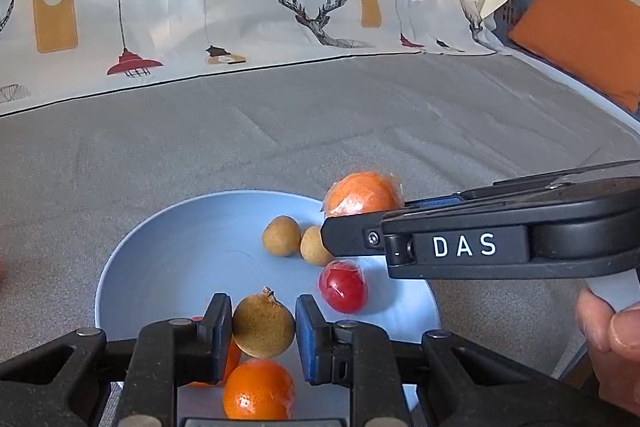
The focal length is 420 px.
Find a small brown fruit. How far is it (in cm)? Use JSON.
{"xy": [263, 322], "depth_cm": 13.8}
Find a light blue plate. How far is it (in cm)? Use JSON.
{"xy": [186, 243], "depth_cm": 28.0}
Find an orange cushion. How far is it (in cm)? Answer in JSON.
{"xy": [585, 36], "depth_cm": 99.2}
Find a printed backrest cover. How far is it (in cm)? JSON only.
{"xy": [165, 13], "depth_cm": 57.5}
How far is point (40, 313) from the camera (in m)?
0.23
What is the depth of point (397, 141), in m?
0.46
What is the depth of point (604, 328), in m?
0.11
